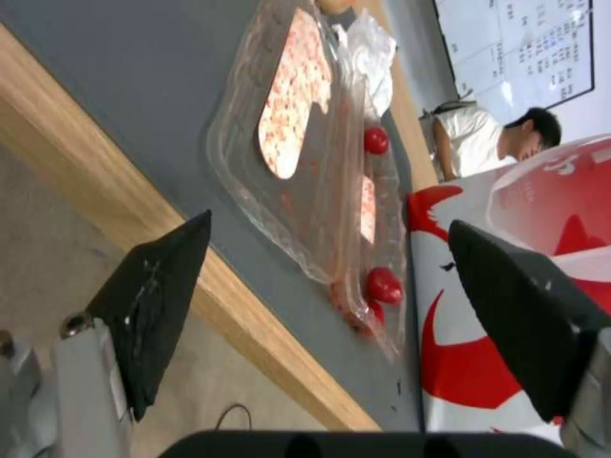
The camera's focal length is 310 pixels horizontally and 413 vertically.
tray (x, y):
column 299, row 159
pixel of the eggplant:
Eggplant not found.
